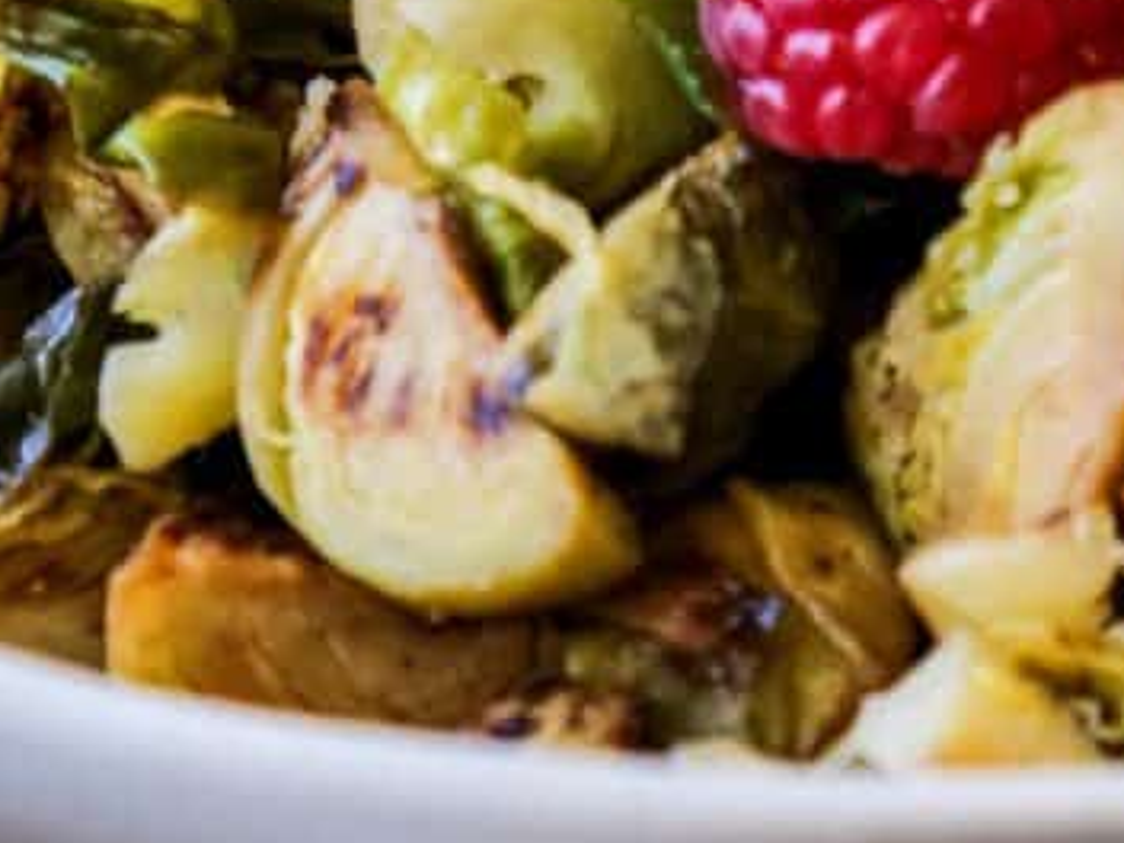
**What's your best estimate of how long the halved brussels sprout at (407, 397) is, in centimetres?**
around 2.6 cm

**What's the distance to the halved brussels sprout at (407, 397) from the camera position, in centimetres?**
34.8 cm or so.

